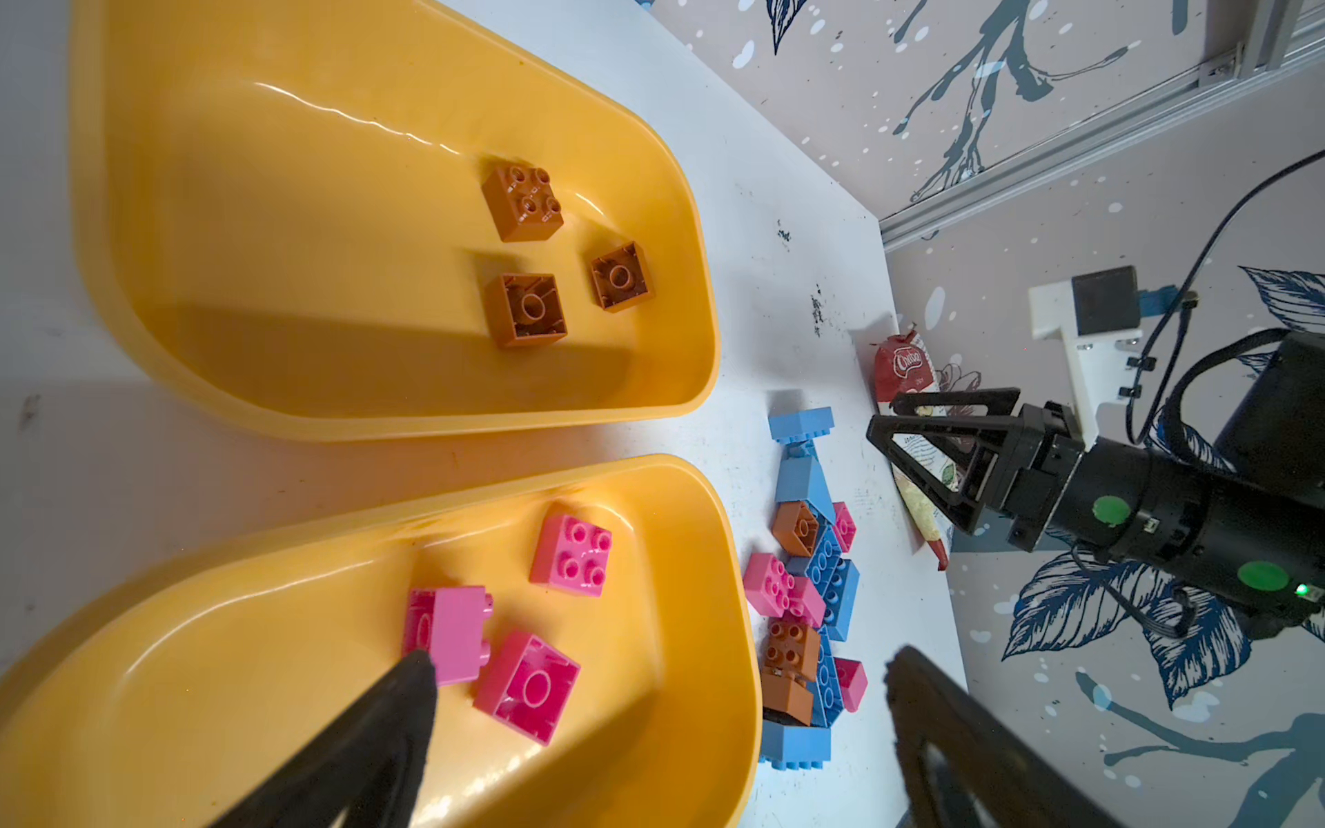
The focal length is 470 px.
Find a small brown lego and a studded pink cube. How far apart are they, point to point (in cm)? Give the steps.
Small brown lego: pixel (522, 202), depth ≈ 24.6 cm
Studded pink cube: pixel (573, 541), depth ≈ 22.7 cm
Difference across the image ≈ 16.6 cm
Depth difference = 24.6 − 22.7 = 1.9 cm
Total distance = √(difference across the image² + depth difference²) = √(16.6² + 1.9²) = 16.7 cm
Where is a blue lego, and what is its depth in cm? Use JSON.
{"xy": [793, 748], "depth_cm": 30.6}
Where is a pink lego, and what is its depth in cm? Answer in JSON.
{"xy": [526, 682], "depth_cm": 19.8}
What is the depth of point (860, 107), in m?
0.57
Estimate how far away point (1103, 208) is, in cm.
62.2
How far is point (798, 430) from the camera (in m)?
0.41
